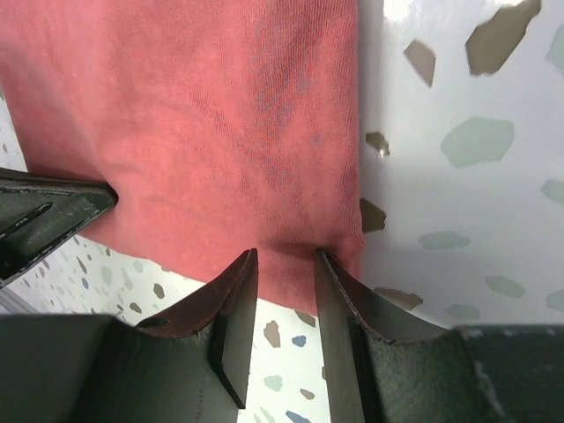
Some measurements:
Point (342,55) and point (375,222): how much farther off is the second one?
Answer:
2.5 cm
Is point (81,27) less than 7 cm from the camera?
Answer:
no
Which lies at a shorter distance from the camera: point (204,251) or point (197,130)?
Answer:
point (197,130)
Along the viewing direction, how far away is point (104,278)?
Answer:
31.3 cm
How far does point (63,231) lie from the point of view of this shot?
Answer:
22.0 cm
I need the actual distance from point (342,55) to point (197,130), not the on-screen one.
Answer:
7.5 cm
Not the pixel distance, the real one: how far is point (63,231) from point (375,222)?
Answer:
19.8 cm
